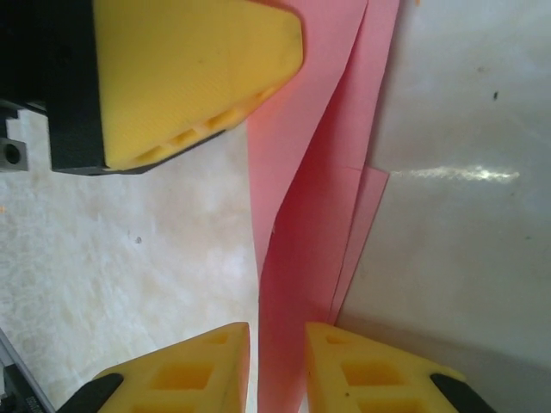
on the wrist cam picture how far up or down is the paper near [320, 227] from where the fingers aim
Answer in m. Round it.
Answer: Move 0.03 metres up.
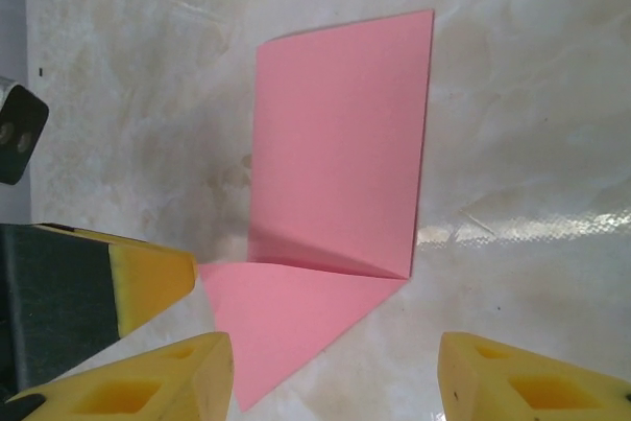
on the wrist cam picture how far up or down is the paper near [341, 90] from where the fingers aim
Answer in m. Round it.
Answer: Move 0.04 metres up.
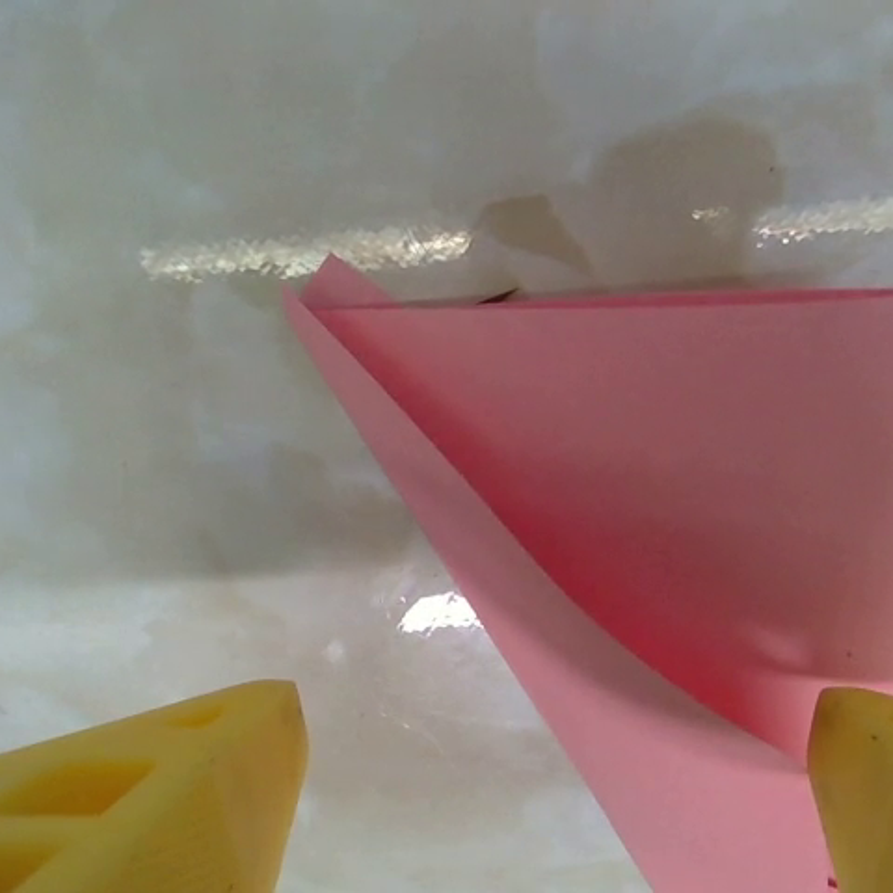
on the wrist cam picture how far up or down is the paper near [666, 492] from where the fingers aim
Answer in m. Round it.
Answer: Move 0.02 metres up.
